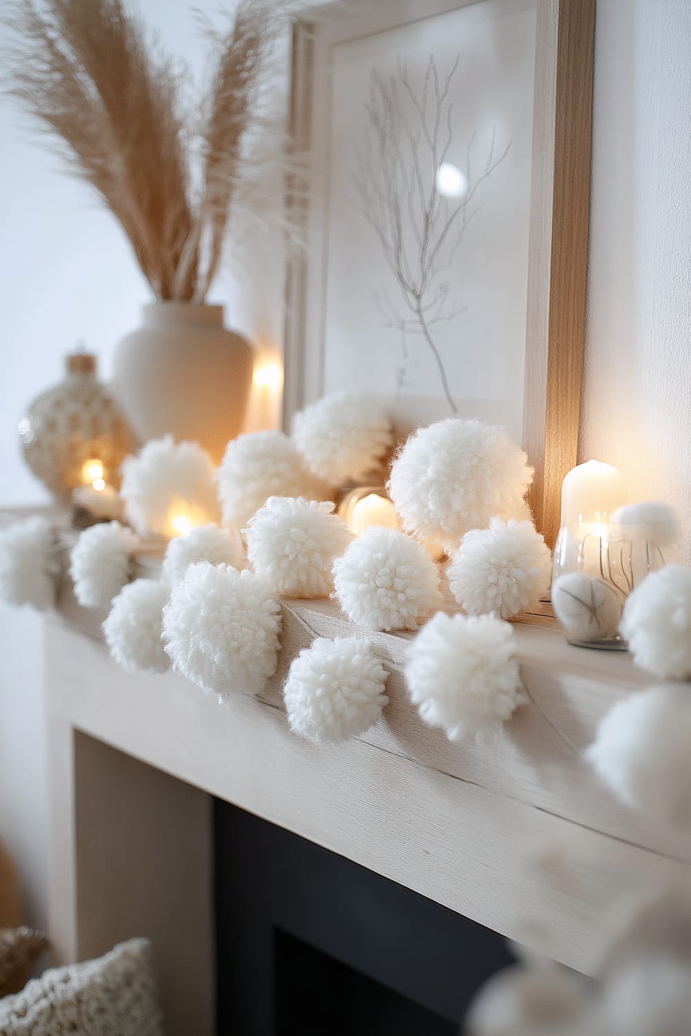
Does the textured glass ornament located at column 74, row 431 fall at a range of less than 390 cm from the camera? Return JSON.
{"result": true}
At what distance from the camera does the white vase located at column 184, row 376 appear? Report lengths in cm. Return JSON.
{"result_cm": 170.3}
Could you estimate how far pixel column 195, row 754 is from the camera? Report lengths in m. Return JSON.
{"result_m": 1.594}
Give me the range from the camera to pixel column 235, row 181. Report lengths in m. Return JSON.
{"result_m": 1.686}
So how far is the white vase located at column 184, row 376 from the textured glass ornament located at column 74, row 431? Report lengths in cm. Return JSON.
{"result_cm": 22.4}
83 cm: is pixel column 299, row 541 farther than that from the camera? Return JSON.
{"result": true}
